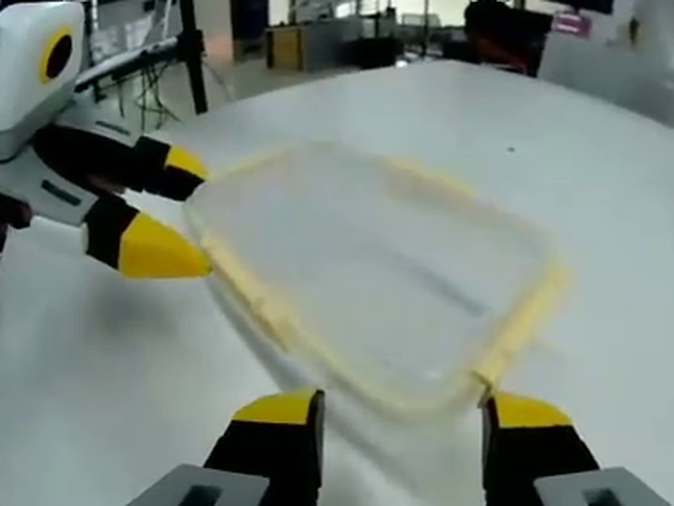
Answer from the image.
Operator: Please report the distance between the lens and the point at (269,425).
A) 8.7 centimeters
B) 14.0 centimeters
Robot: A) 8.7 centimeters
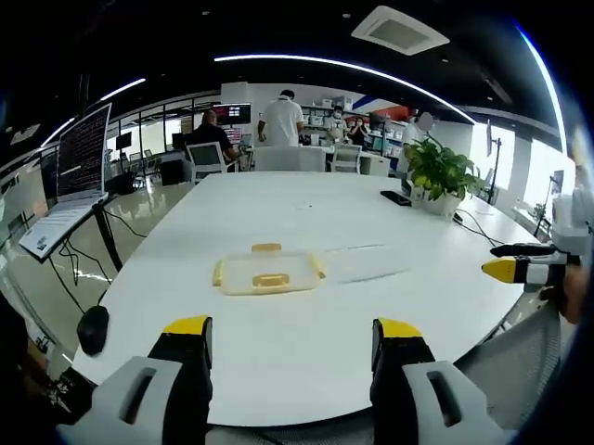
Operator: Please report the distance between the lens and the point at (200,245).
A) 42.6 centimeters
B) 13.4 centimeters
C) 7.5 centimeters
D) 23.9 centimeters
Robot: A) 42.6 centimeters
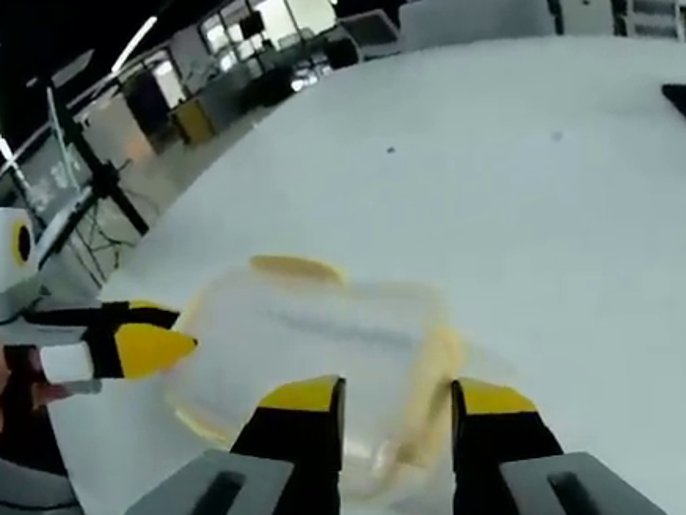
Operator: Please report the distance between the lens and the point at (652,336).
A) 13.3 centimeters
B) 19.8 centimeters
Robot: A) 13.3 centimeters
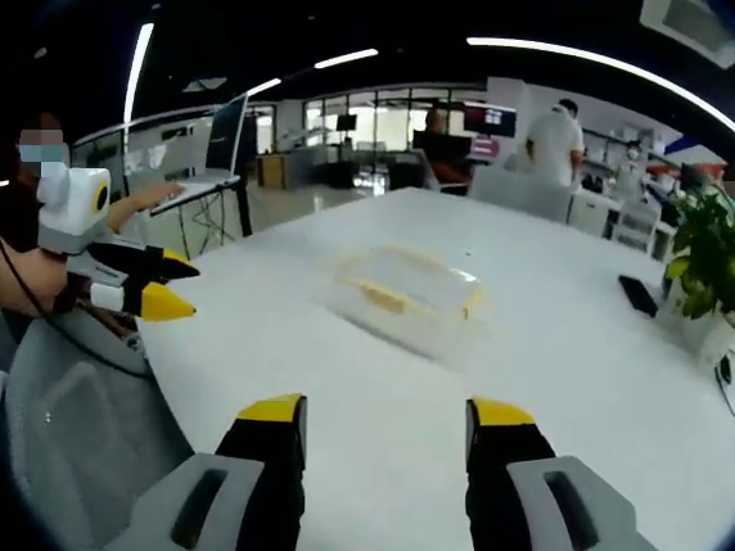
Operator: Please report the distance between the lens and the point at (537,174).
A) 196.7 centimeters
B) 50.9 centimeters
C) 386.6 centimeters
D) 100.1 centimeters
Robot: A) 196.7 centimeters
